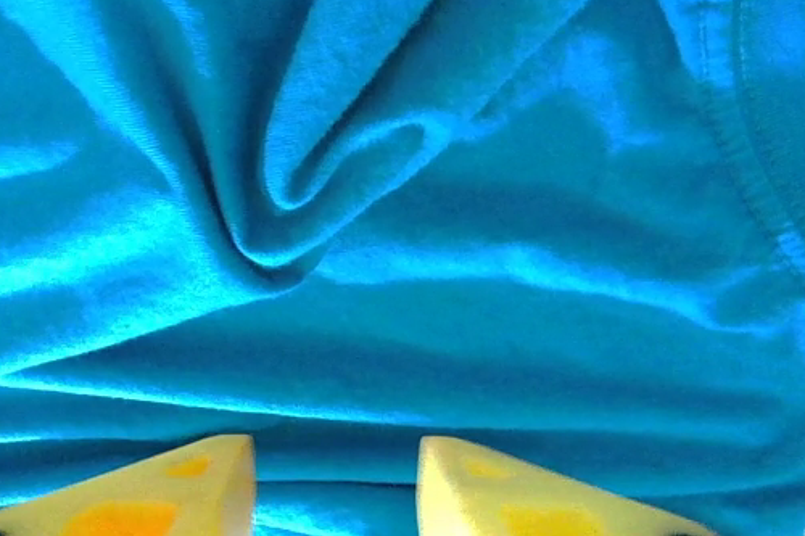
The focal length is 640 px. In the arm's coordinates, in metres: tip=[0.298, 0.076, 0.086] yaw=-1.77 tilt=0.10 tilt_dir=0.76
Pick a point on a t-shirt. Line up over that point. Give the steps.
T-shirt: pixel (342, 187)
Going straight down, the gripper lands at: (360, 277)
Offset right in the image ≈ -0.003 m
Offset up in the image ≈ 0.026 m
Image right, in the arm's axes = (cos(yaw), sin(yaw)) = (cos(-1.77), sin(-1.77)) = (-0.198, -0.980)
Image up, in the arm's axes = (-sin(yaw), cos(yaw)) = (0.980, -0.198)
Move = offset right × image right + offset up × image up = -0.003 × (-0.198, -0.980) + 0.026 × (0.980, -0.198) = (0.026, -0.002) m
Target = tip + move = (0.298, 0.076) + (0.026, -0.002) = (0.324, 0.074) m
Distance to move = √(0.026² + (-0.002)²) = 0.026 m
Lined up before moving (within 0.02 m)? 0.026 ≥ 0.02, so no
